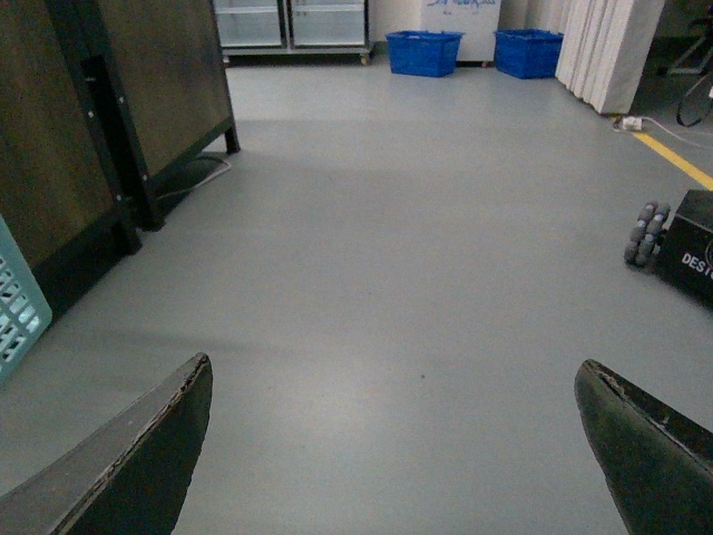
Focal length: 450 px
From where this photo was taken, how far away is the spot at (x=160, y=440)? Reply in plain English.
That's 7.6 centimeters.
depth from camera for the spot at (x=637, y=513)
Reply in plain English.
Its depth is about 8.1 centimeters.
Find the real distance, not the image one, between the spot at (x=637, y=513) and the spot at (x=160, y=440). Reply in plain English.
approx 8.7 centimeters
Work out whether the spot at (x=201, y=378) or the spot at (x=683, y=478) is the more distant one. Reply in plain English.
The spot at (x=201, y=378).
From this vantage point, how far off is the spot at (x=604, y=405)? Reply in plain English.
Estimated at 8.8 centimeters.
